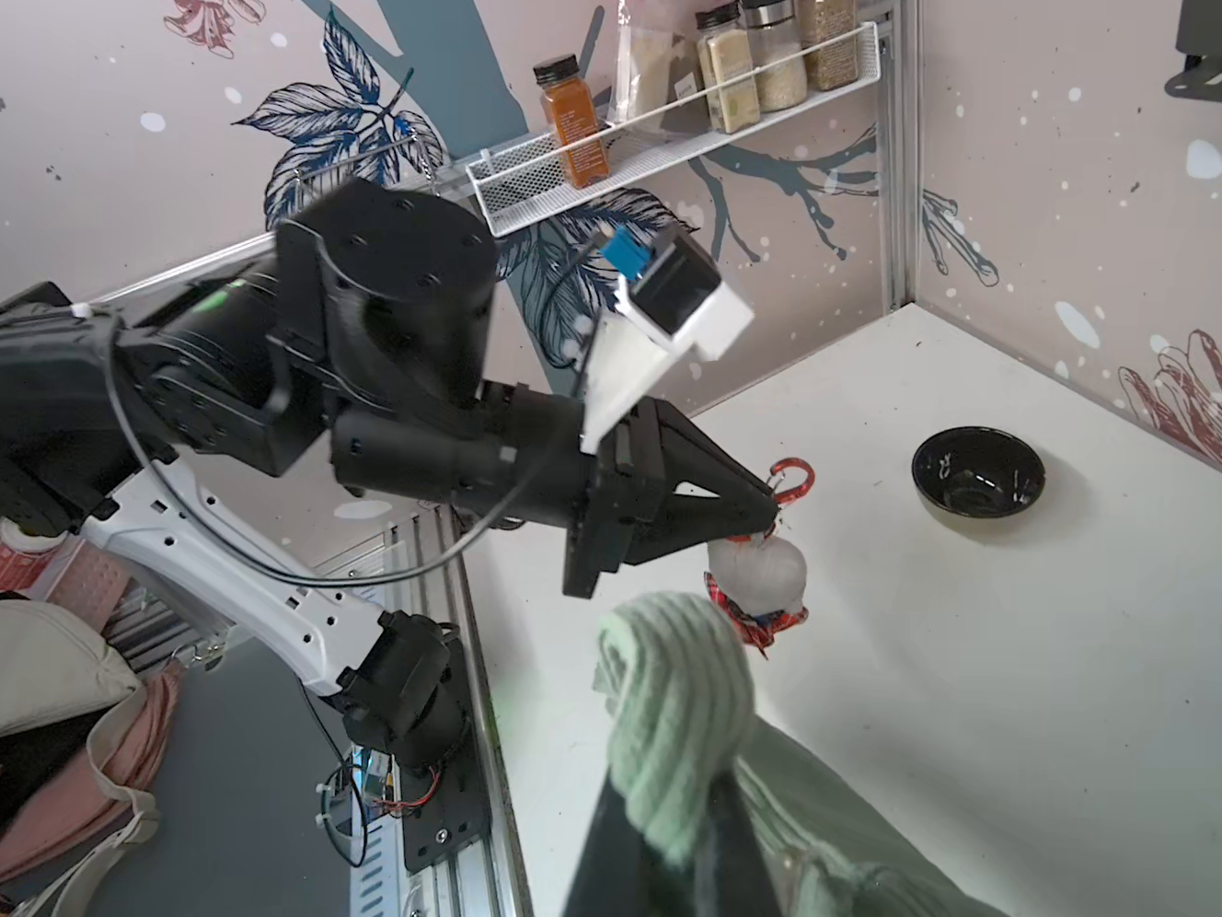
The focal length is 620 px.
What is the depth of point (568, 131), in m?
0.599
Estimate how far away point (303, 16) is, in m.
0.559
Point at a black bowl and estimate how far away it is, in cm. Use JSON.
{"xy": [974, 467], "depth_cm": 62.4}
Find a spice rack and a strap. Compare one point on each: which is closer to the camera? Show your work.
Spice rack: pixel (513, 176), depth ≈ 62.5 cm
Strap: pixel (72, 889), depth ≈ 54.0 cm
Comparison: 54.0 < 62.5
Closer to the camera: strap
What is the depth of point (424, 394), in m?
0.233
